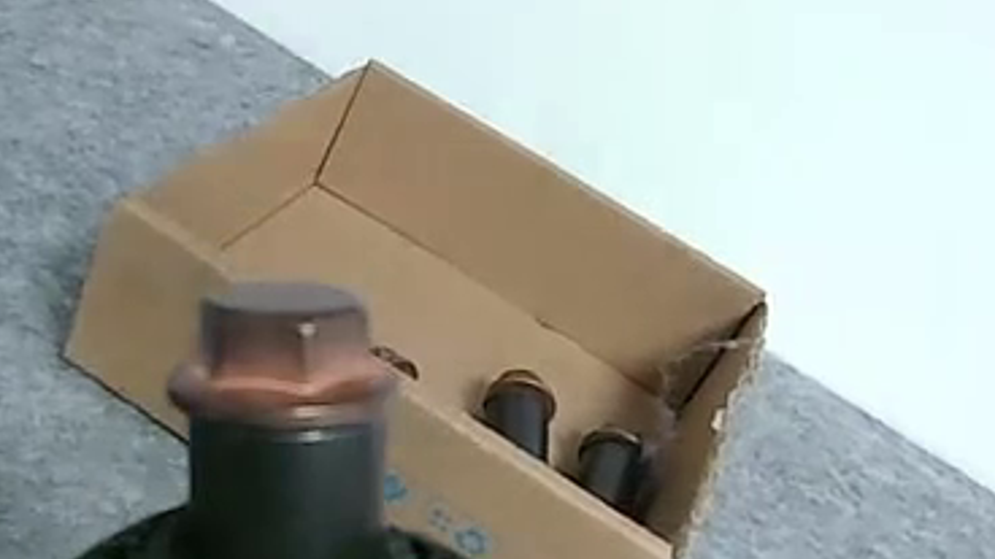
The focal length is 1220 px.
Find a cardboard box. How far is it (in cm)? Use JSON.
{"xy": [490, 263], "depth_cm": 41.1}
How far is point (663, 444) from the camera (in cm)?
37.1
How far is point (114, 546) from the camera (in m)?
0.115
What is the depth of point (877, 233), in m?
0.429
